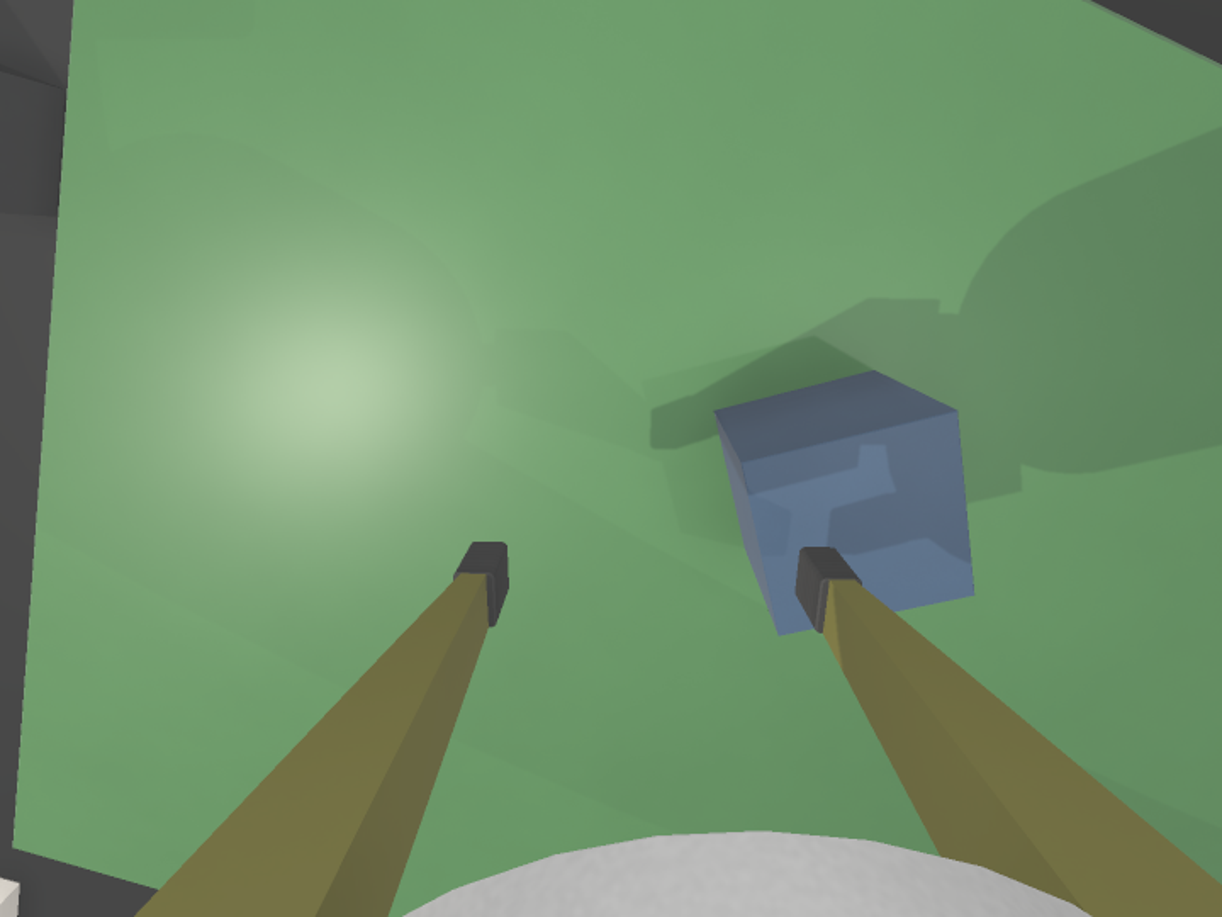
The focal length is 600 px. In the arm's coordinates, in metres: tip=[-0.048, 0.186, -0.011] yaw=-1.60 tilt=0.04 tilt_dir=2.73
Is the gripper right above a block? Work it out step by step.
Block: at (851, 491)
Going straight down, the gripper lands at: (645, 469)
Offset right in the picture ≈ 0.058 m
Offset up in the picture ≈ 0.017 m, after correcting for the viewing angle (in raw pixels, the point is below the landing spot)
Picture right, in the arm's axes = (cos(yaw), sin(yaw)) = (cos(-1.60), sin(-1.60)) = (-0.029, -1.000)
Picture up, in the arm's axes = (-sin(yaw), cos(yaw)) = (1.000, -0.029)
Move = offset right × picture right + offset up × picture up = 0.058 × (-0.029, -1.000) + 0.017 × (1.000, -0.029) = (0.015, -0.058) m
New position = tip + move = (-0.048, 0.186) + (0.015, -0.058) = (-0.033, 0.128) m
Length of the move = √(0.015² + (-0.058)²) = 0.060 m
Lined up (within 0.02 m)? 0.060 ≥ 0.02, so no
